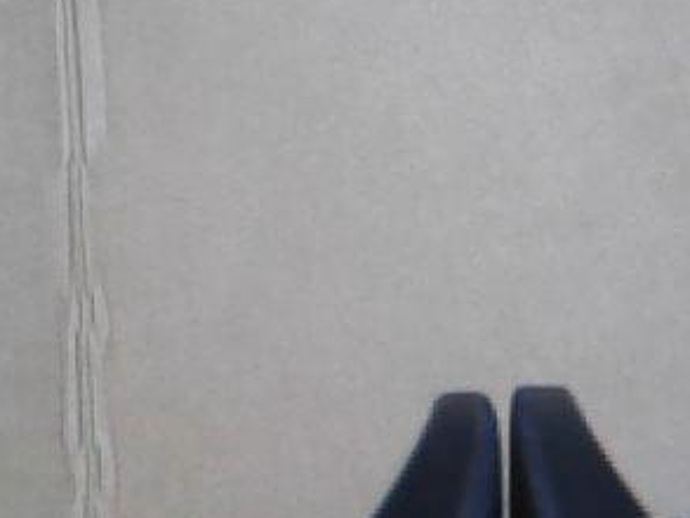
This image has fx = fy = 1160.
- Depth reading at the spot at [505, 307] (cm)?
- 25.1 cm.
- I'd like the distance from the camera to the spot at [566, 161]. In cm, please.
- 26.5 cm.
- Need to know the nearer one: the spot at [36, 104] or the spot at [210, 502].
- The spot at [210, 502].
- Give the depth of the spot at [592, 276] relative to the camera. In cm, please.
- 25.2 cm.
